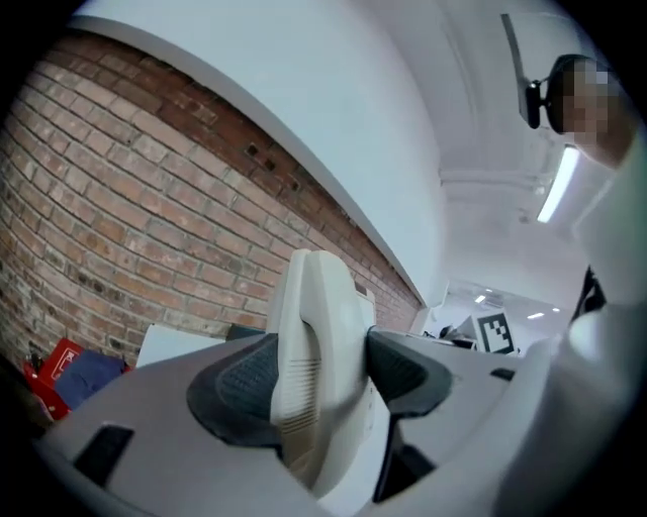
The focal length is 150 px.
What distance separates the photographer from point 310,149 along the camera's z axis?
1.327ft

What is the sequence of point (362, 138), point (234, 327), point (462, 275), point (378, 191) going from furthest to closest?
point (462, 275)
point (378, 191)
point (362, 138)
point (234, 327)

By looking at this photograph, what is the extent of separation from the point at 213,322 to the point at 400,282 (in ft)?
5.273

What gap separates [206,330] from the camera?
427 mm

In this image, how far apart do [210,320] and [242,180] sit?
482mm

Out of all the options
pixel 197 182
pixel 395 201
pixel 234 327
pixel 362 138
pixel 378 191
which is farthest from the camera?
pixel 395 201

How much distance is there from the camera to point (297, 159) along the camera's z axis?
0.469 m

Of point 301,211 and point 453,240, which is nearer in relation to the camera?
point 301,211

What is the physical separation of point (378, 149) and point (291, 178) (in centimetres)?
44.6

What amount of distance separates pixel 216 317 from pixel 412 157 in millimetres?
1452

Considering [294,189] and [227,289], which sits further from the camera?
[294,189]

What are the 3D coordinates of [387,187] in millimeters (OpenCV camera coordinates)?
(335, -375, 719)

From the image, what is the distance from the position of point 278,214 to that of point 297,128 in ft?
0.952

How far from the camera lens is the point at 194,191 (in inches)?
13.48

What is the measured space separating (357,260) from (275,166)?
65.5 cm

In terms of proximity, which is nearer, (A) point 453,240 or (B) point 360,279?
(B) point 360,279

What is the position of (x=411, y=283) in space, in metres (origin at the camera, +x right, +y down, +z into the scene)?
(0.881, 0.242, 1.387)

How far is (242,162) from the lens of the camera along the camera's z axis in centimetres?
40.7

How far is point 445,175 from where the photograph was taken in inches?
58.19

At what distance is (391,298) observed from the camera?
1433 millimetres

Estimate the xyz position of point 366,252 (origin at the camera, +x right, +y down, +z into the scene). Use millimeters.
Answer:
(274, -39, 947)

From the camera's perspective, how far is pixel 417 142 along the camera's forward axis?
919 millimetres

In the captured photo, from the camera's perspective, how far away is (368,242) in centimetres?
94.2
